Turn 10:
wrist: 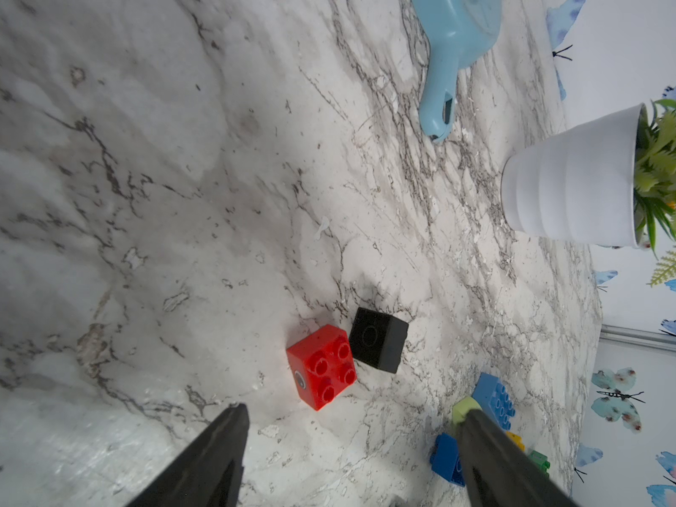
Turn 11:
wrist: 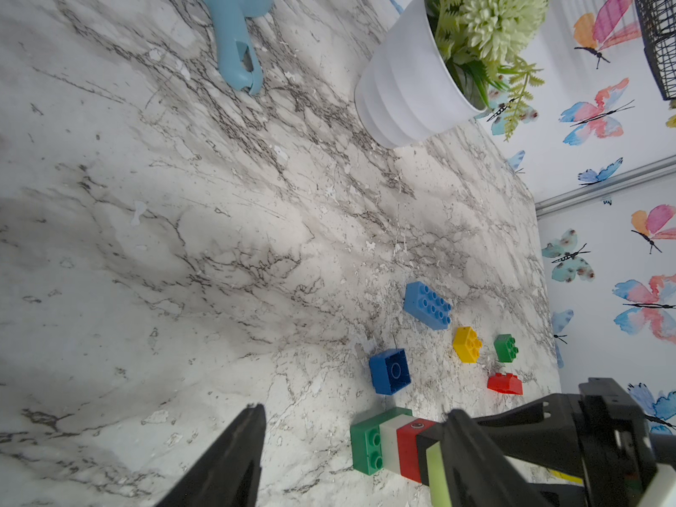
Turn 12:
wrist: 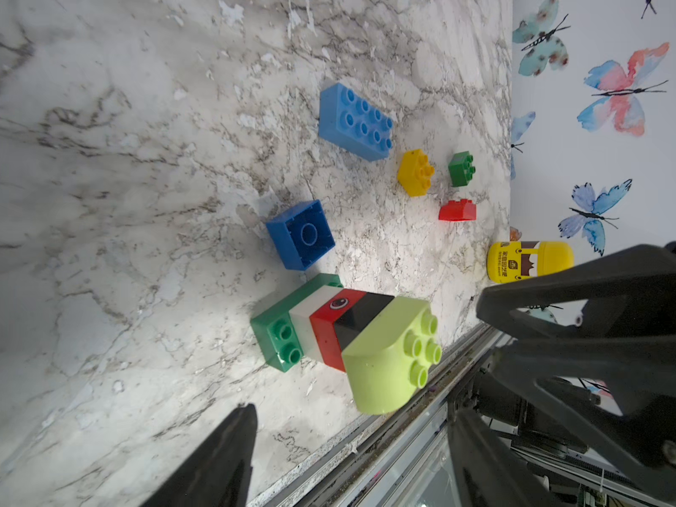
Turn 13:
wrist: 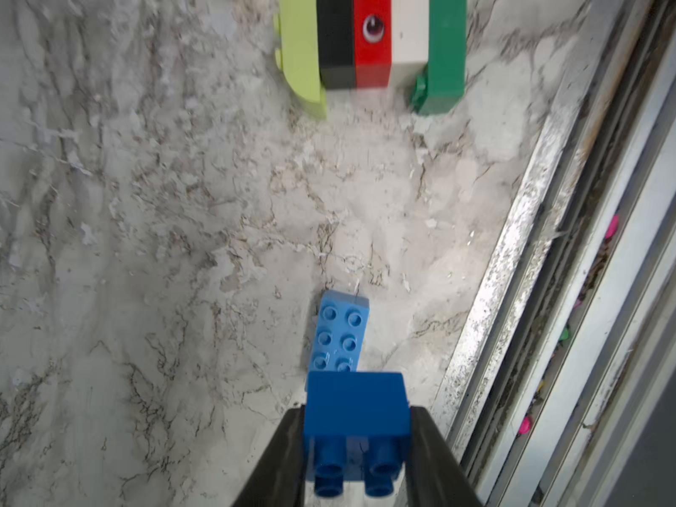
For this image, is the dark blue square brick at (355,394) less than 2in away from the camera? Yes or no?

no

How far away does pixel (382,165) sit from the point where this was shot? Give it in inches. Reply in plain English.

Pixel (382,165) lies at roughly 7.5in from the camera.

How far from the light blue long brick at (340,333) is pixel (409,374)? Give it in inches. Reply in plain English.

The actual distance between pixel (409,374) and the light blue long brick at (340,333) is close to 2.6in.

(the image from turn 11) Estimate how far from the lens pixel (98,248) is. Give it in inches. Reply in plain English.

The range from the camera to pixel (98,248) is 6.6in.

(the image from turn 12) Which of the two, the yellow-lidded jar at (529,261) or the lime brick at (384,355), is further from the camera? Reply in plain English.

Of the yellow-lidded jar at (529,261) and the lime brick at (384,355), the more distant from the viewpoint is the yellow-lidded jar.

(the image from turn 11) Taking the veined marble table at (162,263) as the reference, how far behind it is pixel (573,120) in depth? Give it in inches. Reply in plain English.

The extra depth of pixel (573,120) over the veined marble table at (162,263) is 17.1in.

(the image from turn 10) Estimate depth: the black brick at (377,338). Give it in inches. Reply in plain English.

The picture puts the black brick at (377,338) at a depth of 7.1in.

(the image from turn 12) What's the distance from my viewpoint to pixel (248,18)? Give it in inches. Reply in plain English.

The camera sees pixel (248,18) at a depth of 6.9in.

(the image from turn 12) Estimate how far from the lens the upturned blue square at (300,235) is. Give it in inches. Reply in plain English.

The upturned blue square at (300,235) sits 7.0in from the camera.

